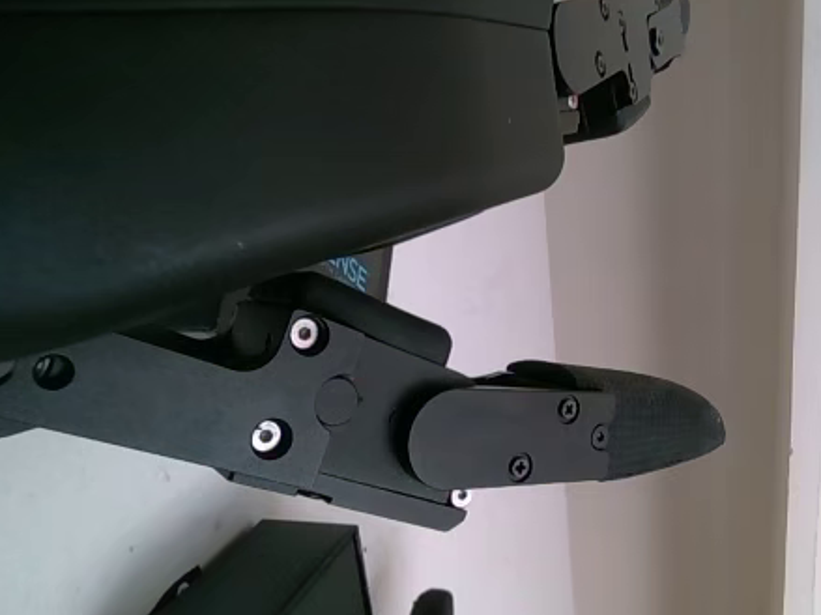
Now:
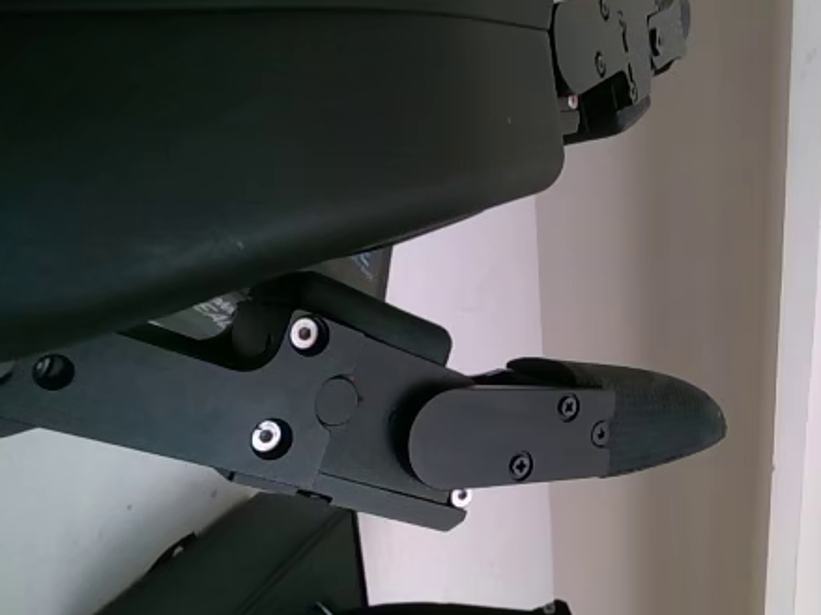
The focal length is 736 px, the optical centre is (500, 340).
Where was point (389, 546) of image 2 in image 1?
[403, 554]
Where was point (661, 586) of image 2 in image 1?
[679, 571]
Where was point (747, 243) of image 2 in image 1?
[758, 227]
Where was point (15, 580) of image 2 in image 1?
out of view
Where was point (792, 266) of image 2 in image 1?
[805, 249]
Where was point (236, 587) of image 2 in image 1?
out of view
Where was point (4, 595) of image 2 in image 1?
out of view
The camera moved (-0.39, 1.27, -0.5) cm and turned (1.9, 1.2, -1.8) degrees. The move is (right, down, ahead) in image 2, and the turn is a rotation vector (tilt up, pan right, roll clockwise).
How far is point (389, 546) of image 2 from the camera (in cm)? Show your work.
Same point in image 1: (403, 554)
Lens distortion: small
With the camera's turn undone = (403, 554) rotated by (-1.9, -1.2, 1.8) degrees = (379, 578)
Shift in y = 578 - 546 = 32 px
Pixels from centre = 578 - 340 = 238 px
Depth = (focal length * move down - pixels from centre * move ahead) / shift = (736 * 1.27 - 238 * (-0.5)) / 32 = (934.72 - (-119)) / 32 = 1053.72 / 32 = 32.9 cm
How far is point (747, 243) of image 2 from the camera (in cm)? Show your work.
Same point in image 1: (758, 227)
Lens distortion: small
With the camera's turn undone = (758, 227) rotated by (-1.9, -1.2, 1.8) degrees = (743, 260)
Shift in y = 260 - 243 = 17 px
Pixels from centre = 260 - 340 = -80 px
Depth = (focal length * move down - pixels from centre * move ahead) / shift = (736 * 1.27 - (-80) * (-0.5)) / 17 = (934.72 - 40) / 17 = 894.72 / 17 = 52.6 cm
